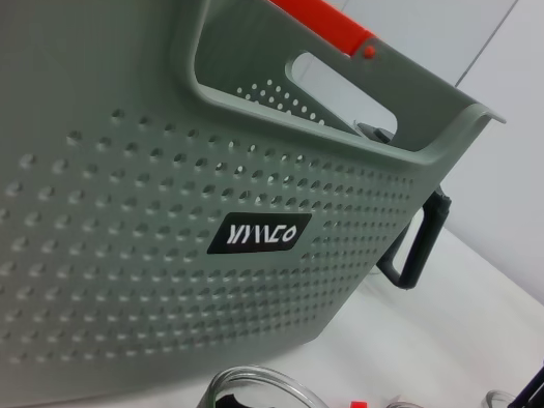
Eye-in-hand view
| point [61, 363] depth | 24 cm |
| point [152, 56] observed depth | 17 cm |
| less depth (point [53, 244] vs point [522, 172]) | point [53, 244] |
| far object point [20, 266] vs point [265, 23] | point [265, 23] |
